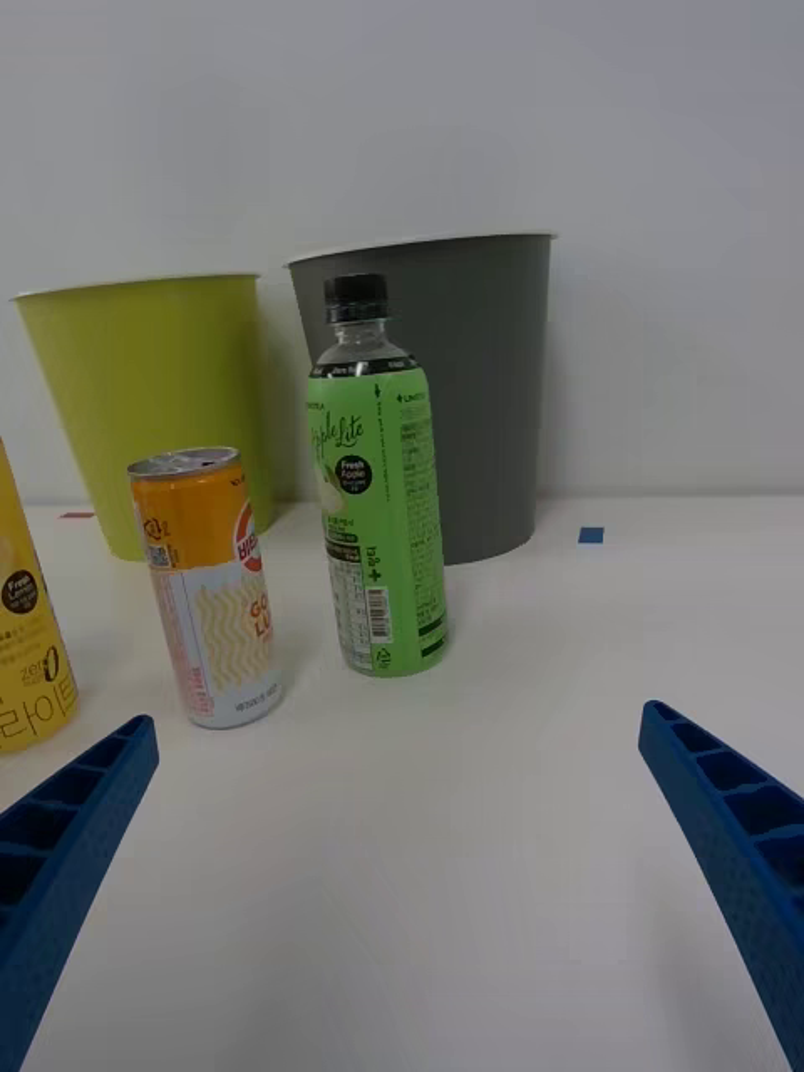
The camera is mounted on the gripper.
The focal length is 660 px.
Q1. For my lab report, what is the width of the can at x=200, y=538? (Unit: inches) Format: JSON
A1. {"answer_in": 2}

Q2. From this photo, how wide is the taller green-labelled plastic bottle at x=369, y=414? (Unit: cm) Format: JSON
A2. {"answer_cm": 6}

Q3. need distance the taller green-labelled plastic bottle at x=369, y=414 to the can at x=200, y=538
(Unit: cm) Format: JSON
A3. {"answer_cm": 10}

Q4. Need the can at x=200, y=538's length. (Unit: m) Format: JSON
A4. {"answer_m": 0.14}

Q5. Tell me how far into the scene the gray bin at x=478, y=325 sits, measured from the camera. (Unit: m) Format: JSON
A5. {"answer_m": 0.44}

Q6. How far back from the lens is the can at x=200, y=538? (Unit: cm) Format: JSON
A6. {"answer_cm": 30}

